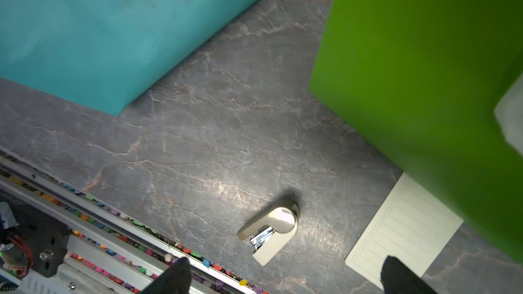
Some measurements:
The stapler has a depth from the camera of 20.3cm.
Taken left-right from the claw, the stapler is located 1.8cm to the left.
